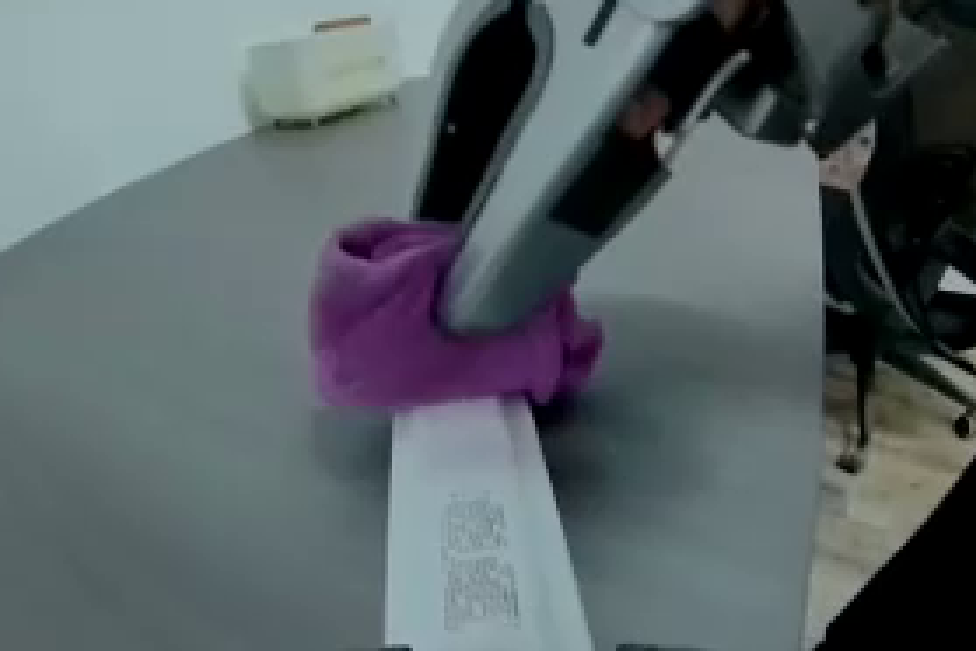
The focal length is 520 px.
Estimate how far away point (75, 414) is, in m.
0.22
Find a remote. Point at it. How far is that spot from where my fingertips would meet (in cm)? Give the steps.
Where the fingertips would meet: pixel (549, 640), depth ≈ 11.0 cm
Remote: pixel (467, 551), depth ≈ 12.3 cm
Forward = object depth - fingertip depth = 12.3 - 11.0 = 1.3 cm
Right of the fingertips ≈ -1.9 cm
Down from the fingertips ≈ -1.7 cm
Straight-line distance = √(forward² + right² + down²) = √(1.3² + (-1.9)² + (-1.7)²) = 2.9 cm
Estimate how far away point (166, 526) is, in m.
0.17
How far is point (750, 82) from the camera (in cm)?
12.4
